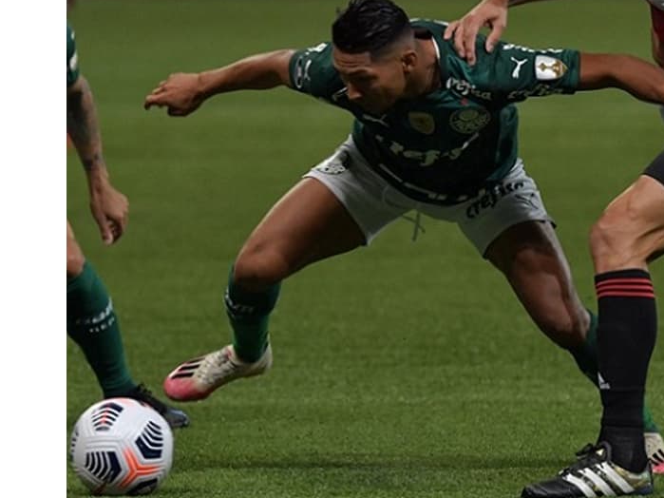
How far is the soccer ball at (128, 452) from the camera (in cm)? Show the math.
Endpoints: (70, 447), (174, 447)
True span: about 28.4 cm
Span in pixels = 174 - 70 = 104 px
Focal length: about 4250 px
Depth = focal length * true span / span in pixels = 4250 * 28.4 / 104 = 1160.6 cm
